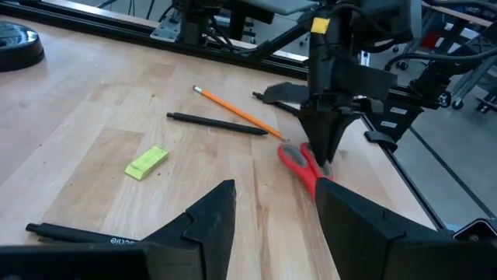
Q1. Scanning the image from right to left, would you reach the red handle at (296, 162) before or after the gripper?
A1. Before

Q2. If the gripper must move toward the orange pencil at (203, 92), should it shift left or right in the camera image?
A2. Left

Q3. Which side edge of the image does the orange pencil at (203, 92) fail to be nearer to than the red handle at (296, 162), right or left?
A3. Right

